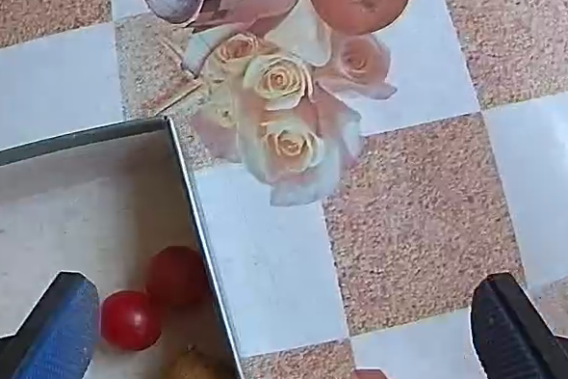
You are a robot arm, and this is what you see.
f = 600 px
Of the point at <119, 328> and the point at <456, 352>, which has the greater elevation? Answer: The point at <119, 328>
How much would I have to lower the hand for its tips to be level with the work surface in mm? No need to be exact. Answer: About 65 mm
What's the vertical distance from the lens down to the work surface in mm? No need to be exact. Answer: About 200 mm
